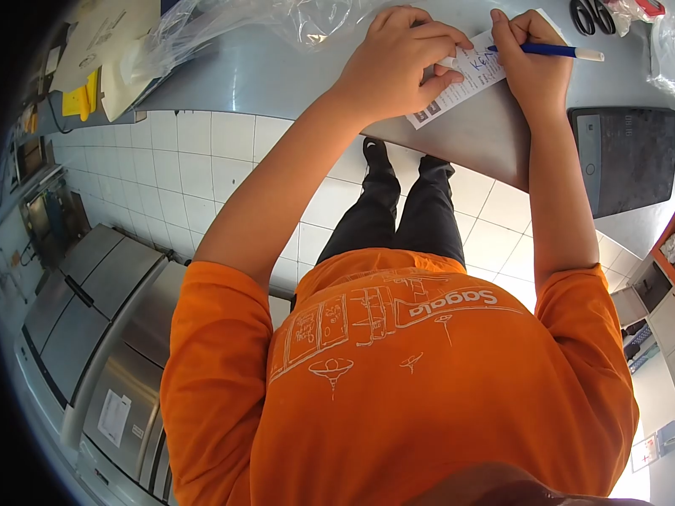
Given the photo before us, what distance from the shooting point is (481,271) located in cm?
132.9

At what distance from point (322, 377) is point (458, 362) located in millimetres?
96

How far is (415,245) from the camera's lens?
0.551m

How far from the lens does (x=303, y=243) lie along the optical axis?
1.515m

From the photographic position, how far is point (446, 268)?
477 millimetres

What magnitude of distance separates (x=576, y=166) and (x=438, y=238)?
15.01 inches

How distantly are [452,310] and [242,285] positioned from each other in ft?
0.597

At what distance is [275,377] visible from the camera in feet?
0.537

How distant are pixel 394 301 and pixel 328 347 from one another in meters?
0.072

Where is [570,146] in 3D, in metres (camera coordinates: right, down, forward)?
(0.229, -0.112, 0.165)

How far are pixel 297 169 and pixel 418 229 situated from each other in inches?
17.80

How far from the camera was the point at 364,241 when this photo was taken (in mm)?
660

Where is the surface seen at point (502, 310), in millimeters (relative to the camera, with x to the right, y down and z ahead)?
(133, 48, 177)

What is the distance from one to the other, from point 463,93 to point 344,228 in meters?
0.512

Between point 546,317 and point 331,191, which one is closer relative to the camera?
point 546,317

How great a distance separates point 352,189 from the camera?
1265mm

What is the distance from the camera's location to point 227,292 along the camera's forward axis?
206 millimetres

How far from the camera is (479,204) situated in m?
1.156

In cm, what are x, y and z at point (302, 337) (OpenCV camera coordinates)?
(-2.8, 6.3, 18.5)
